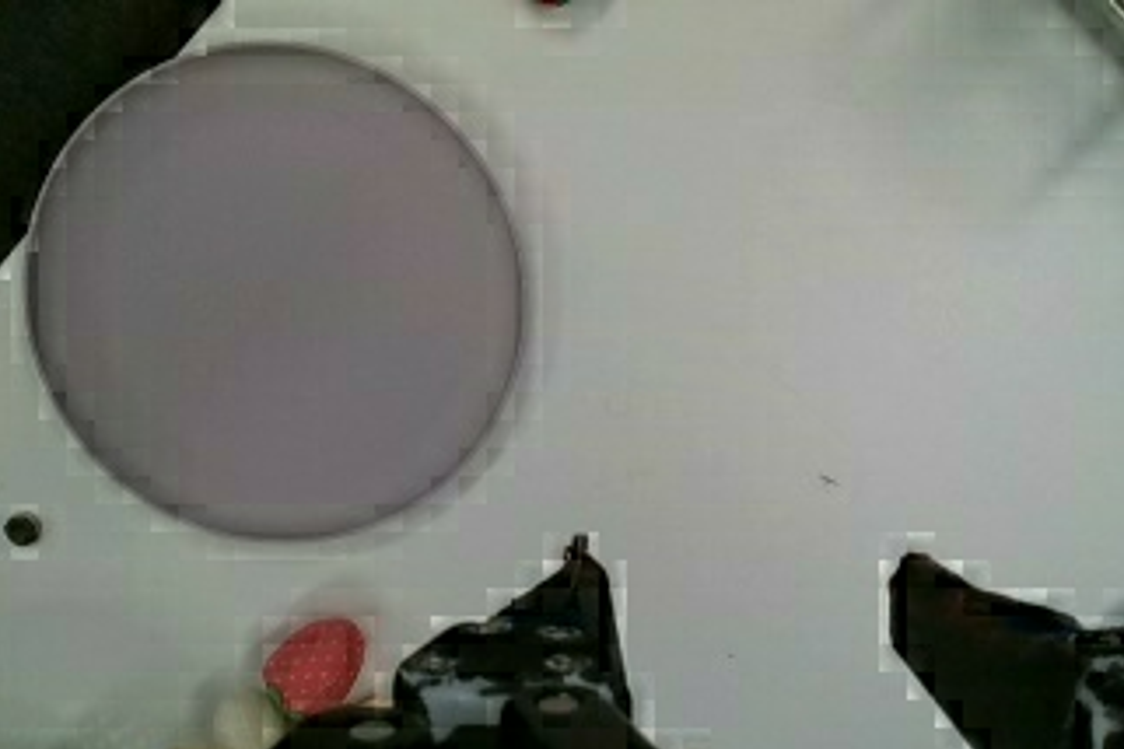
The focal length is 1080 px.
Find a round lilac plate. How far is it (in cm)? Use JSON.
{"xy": [274, 292], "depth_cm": 48.5}
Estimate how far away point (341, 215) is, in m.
0.483
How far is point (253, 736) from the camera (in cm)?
49.7
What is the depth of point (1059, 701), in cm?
12.7
